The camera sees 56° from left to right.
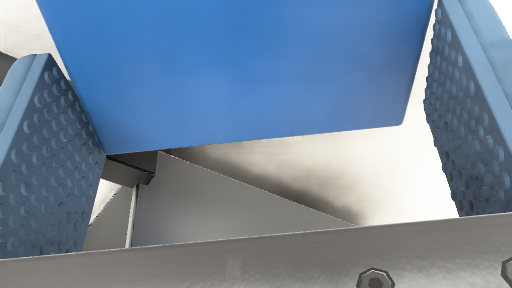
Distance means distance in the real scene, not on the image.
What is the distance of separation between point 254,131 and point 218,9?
1.64 inches

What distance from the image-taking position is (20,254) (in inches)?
3.95

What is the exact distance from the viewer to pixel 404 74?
0.418 ft

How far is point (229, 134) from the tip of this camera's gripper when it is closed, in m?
0.018

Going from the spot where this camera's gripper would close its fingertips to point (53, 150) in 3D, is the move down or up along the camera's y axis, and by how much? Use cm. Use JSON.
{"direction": "down", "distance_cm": 1.9}

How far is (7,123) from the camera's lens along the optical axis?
0.348ft

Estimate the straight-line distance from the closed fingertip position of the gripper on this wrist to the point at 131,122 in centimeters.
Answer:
3.4

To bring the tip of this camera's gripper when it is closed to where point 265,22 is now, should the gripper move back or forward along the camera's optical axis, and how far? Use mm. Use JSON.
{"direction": "back", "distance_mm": 19}

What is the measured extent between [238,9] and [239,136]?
4.2cm

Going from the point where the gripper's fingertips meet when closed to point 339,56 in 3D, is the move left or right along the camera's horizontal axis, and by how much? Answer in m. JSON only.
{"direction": "right", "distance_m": 0.023}

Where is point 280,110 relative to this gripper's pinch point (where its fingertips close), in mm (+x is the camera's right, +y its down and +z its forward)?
(9, 8, 3)

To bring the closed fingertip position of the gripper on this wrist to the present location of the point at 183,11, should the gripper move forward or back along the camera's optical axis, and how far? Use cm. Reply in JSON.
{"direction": "back", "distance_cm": 2.3}

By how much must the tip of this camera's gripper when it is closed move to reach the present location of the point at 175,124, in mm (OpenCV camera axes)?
(-20, 12, 4)

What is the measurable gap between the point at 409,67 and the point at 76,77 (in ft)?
0.279

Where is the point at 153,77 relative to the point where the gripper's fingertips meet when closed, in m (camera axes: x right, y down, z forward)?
(-0.024, 0.000, -0.009)

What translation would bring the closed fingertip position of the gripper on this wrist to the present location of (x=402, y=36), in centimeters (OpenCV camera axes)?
(3.8, -0.9, -1.2)

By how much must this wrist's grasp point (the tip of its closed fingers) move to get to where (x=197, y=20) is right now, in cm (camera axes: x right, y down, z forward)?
(-1.1, -1.1, -2.1)

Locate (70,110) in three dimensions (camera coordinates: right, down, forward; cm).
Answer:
(-4.9, -0.9, 12.8)

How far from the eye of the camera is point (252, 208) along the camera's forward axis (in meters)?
0.194

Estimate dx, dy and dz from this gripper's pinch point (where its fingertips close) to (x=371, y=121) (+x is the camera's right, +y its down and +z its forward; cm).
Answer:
(3.6, 1.1, 1.0)
